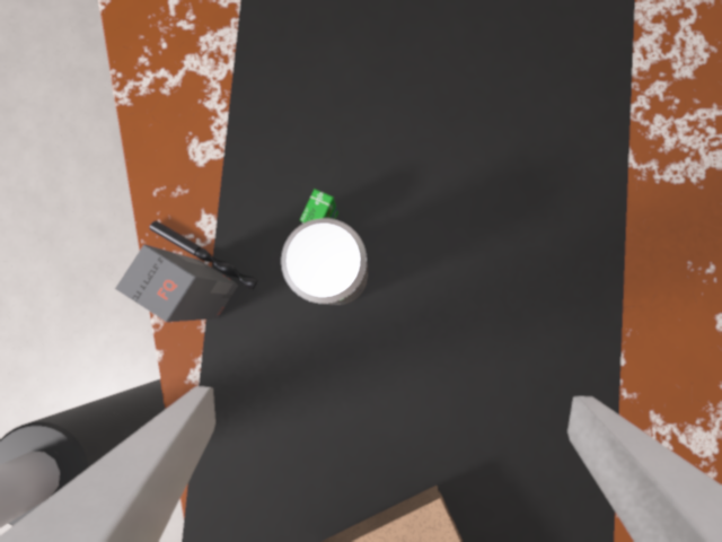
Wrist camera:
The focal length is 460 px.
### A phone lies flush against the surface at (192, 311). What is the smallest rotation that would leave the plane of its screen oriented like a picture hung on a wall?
approximately 0 degrees

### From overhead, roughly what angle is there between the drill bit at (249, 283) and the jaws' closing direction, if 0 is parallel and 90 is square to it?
approximately 29 degrees

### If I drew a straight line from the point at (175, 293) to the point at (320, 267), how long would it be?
approximately 4.2 inches

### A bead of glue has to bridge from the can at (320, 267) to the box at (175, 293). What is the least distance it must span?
approximately 2.5 inches

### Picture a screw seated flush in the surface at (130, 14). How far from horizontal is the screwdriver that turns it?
approximately 90 degrees

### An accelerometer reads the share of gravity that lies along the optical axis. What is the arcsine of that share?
approximately 85 degrees

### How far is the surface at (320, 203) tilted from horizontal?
approximately 1 degree

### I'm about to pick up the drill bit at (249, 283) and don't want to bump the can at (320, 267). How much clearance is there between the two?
approximately 1.8 inches

